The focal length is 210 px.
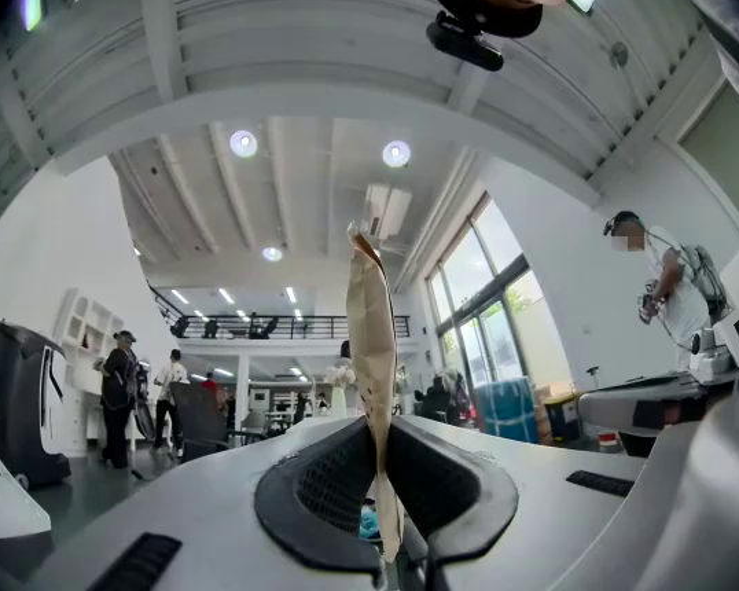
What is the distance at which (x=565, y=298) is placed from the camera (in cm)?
198.8

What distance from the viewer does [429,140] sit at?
4.030m

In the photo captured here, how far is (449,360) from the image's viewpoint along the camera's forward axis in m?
4.960

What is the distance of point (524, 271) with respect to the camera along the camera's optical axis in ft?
9.758

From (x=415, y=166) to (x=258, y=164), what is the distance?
151.76 inches

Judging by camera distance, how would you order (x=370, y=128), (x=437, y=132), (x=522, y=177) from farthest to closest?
(x=370, y=128) → (x=522, y=177) → (x=437, y=132)

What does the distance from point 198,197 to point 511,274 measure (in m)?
7.864

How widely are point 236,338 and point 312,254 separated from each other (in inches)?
148.36

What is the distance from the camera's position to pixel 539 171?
1.330 meters

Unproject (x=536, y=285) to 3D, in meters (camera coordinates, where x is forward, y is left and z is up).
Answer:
(2.756, -2.624, 0.214)

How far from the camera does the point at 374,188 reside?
4.525m

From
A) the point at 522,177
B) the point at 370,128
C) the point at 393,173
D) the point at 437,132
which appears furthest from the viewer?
the point at 393,173

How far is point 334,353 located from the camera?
6.001 meters

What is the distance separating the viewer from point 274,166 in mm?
4389

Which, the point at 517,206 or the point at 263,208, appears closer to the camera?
the point at 517,206

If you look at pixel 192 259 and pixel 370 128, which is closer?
pixel 370 128

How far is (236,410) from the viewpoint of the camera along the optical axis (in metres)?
4.569

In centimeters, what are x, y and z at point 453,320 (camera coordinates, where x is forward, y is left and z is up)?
(478.6, -204.9, -59.7)

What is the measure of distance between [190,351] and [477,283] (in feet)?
26.744

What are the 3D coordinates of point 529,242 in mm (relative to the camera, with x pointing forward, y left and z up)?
(2547, -2303, 815)

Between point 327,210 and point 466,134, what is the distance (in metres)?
5.223

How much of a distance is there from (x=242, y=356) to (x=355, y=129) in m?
6.509
